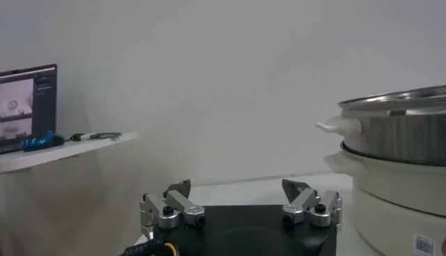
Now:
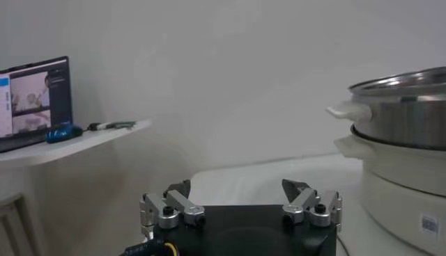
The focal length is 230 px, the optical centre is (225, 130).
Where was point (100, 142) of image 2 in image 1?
[82, 150]
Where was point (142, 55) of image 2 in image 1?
[133, 66]
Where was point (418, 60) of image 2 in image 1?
[404, 82]
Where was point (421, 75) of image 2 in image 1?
[408, 95]
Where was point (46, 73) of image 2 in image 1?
[32, 80]
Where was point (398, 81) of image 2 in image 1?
[386, 99]
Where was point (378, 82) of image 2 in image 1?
[367, 100]
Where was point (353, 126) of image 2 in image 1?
[343, 142]
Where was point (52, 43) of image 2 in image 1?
[42, 51]
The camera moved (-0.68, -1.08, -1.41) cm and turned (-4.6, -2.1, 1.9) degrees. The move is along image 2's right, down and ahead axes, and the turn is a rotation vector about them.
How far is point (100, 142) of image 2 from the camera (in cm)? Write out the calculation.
Same point in image 1: (82, 150)
Lens distortion: small
Without the rotation = (82, 150) rotated by (4.6, 2.1, -1.9) degrees = (94, 136)
Parallax in x = 94 - 100 = -6 px, too small to triangulate
Depth ~ 48.8 cm
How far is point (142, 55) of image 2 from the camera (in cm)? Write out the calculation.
Same point in image 1: (133, 66)
Lens distortion: small
Without the rotation = (133, 66) rotated by (4.6, 2.1, -1.9) degrees = (138, 50)
Parallax in y = 50 - 55 = -5 px, too small to triangulate
Depth ~ 76.3 cm
